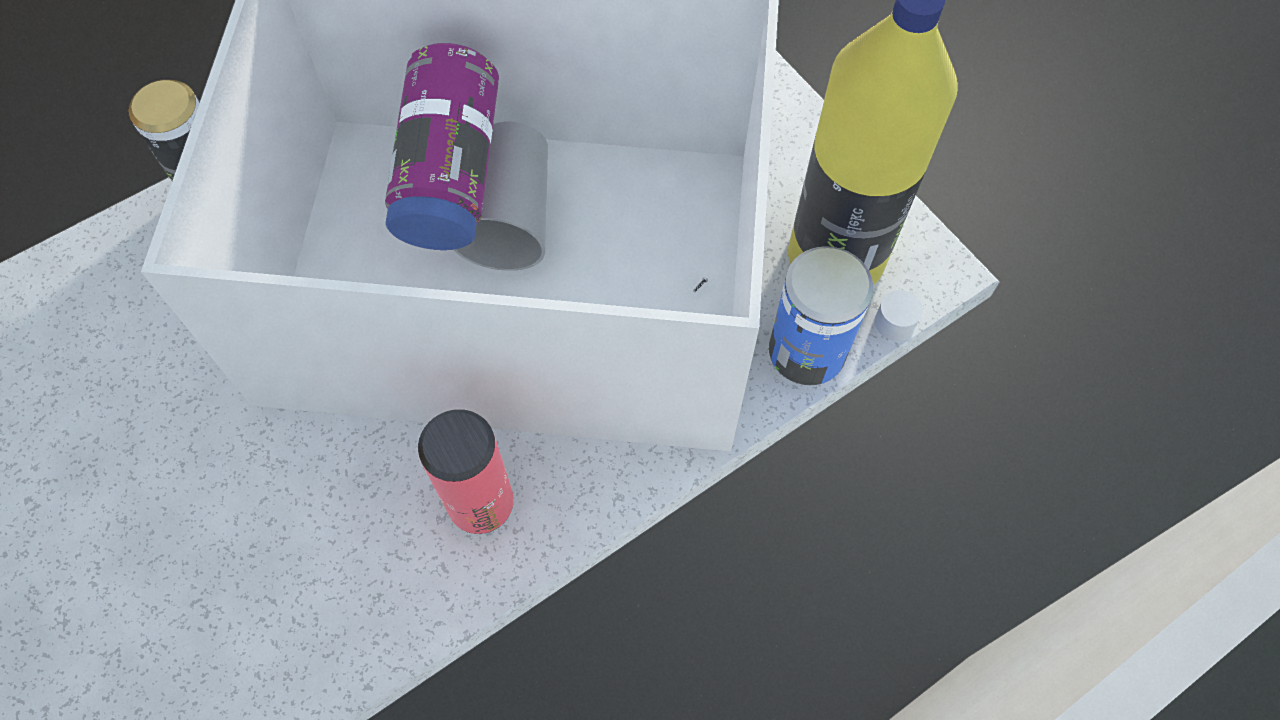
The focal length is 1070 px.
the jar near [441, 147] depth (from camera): 817 mm.
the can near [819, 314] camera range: 791 mm.
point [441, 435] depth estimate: 735 mm.
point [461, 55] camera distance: 845 mm.
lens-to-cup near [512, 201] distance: 881 mm.
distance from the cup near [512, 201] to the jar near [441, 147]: 85 mm.
